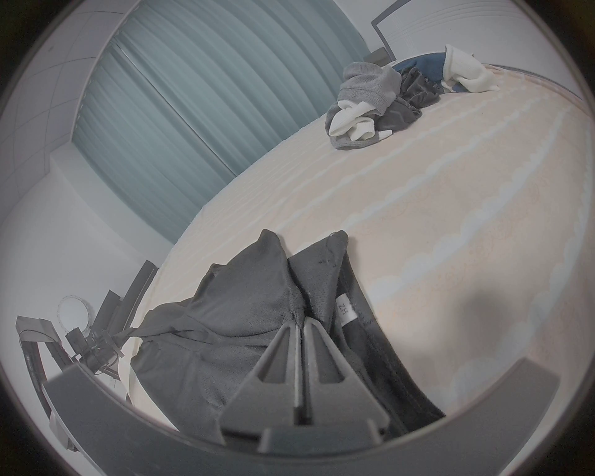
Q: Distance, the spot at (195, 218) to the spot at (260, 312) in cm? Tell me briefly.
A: I'd say 131.8 cm.
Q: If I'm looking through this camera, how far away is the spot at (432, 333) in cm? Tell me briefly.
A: That's 6.5 cm.
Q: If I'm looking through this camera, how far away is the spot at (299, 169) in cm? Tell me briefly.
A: The spot at (299, 169) sits about 36.4 cm away.
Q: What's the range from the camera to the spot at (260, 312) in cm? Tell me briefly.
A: The depth is 12.6 cm.
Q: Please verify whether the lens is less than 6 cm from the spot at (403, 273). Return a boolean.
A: false
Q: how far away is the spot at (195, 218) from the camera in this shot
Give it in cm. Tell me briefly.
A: Around 116.2 cm.
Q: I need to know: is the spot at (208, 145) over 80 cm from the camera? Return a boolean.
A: true
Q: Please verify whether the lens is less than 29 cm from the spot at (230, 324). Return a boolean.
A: true
